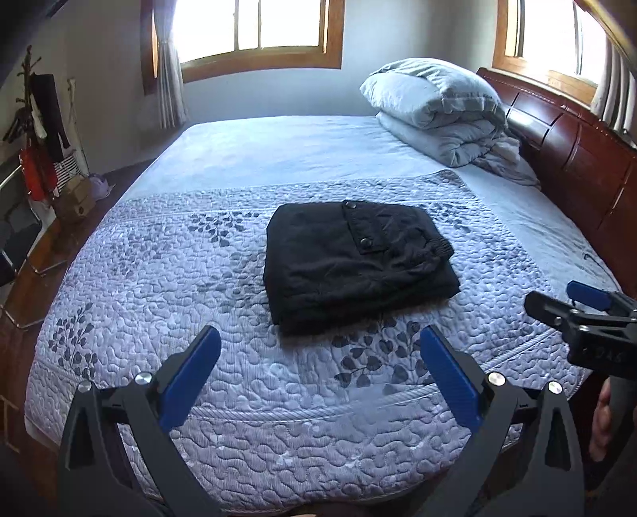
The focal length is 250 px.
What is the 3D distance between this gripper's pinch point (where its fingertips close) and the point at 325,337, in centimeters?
24.5

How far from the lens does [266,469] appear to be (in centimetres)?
21.6

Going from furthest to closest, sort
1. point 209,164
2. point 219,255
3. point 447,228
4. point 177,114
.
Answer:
point 177,114 → point 209,164 → point 447,228 → point 219,255

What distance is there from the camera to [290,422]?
271 millimetres

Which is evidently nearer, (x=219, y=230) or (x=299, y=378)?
(x=299, y=378)

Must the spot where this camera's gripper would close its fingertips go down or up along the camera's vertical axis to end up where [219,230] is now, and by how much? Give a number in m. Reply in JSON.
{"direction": "up", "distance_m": 0.111}

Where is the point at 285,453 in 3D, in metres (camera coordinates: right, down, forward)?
(-0.044, 0.241, 0.236)

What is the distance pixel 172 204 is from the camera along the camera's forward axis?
637 mm

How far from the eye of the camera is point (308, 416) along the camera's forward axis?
0.917ft

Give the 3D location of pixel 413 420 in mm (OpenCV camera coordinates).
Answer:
(130, 222, 272)

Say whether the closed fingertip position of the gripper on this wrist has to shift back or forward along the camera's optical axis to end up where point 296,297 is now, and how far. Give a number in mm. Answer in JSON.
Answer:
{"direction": "forward", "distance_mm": 202}

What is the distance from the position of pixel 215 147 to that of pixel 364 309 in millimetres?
1044

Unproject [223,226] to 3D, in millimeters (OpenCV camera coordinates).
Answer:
(-232, -85, 554)

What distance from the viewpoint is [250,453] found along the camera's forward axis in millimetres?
230

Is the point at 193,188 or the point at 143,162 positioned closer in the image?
the point at 193,188

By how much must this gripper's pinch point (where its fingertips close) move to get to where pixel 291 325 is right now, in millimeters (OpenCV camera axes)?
(-41, 55, 208)

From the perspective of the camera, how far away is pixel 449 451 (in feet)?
0.76

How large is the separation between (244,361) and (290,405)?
0.09 meters

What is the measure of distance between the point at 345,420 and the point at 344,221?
0.32 meters

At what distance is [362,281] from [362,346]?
0.328ft

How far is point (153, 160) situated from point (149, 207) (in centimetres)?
181.3

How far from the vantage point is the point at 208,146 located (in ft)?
3.32

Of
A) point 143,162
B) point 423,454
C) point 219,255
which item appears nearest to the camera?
point 423,454

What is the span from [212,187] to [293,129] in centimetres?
68.8

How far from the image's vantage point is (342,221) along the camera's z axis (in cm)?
42.9

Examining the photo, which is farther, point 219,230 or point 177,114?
point 177,114

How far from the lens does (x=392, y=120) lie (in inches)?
44.06
